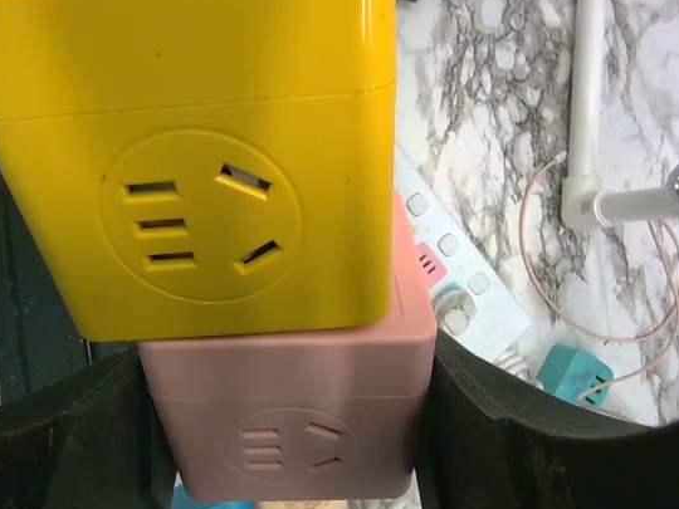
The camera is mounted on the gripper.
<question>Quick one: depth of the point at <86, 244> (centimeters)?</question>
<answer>7.6 centimeters.</answer>
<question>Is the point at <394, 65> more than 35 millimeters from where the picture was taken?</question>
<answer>Yes.</answer>
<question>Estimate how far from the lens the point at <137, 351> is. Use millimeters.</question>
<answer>102 millimeters.</answer>
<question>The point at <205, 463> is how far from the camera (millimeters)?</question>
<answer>112 millimeters.</answer>
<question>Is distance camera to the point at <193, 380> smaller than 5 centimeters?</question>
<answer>No.</answer>
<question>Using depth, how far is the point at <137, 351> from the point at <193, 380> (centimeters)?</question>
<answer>1.6 centimeters.</answer>
